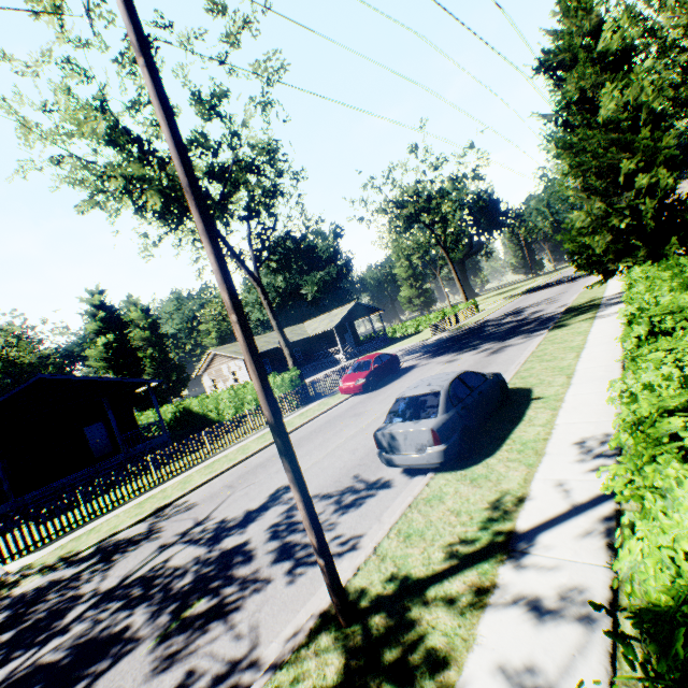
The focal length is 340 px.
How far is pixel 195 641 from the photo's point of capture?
5.00 meters

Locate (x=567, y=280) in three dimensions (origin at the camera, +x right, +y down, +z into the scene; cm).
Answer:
(3190, -915, 4919)

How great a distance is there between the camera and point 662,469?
2217 millimetres

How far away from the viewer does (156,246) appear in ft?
83.5

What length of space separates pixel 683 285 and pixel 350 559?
30.9 feet

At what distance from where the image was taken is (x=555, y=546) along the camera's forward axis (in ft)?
14.2

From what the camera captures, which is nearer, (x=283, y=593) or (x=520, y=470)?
(x=283, y=593)

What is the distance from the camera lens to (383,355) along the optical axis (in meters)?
20.7

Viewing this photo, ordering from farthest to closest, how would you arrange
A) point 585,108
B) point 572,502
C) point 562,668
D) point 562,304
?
point 562,304
point 585,108
point 572,502
point 562,668

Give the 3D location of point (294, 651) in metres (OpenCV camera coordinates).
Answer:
(-0.60, 3.69, 4.12)

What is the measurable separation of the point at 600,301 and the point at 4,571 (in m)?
29.6

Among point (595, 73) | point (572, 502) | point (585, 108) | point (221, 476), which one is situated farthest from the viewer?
point (585, 108)

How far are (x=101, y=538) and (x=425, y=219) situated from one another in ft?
141

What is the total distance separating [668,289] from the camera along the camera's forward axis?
8281 mm

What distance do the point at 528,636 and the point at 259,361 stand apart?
396 centimetres

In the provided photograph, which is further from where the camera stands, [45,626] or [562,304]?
[562,304]

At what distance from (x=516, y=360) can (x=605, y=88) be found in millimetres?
14198

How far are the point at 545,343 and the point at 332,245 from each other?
50026 millimetres

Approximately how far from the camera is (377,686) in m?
3.41

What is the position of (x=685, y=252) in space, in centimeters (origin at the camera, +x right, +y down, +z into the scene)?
(1767, -476, 1781)

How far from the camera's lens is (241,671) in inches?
167

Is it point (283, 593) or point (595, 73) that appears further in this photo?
point (595, 73)

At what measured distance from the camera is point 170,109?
4.04 metres
